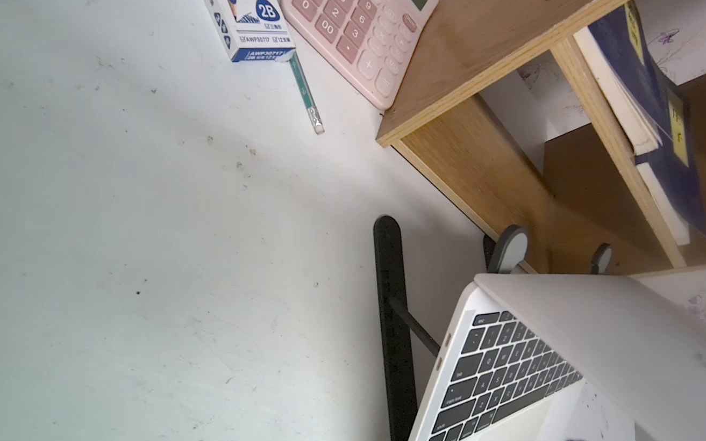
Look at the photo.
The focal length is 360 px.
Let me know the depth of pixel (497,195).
422 mm

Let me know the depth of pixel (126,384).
200 mm

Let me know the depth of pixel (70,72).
223 mm

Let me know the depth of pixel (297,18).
310 mm

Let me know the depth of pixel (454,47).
310 mm

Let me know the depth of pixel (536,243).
456 mm

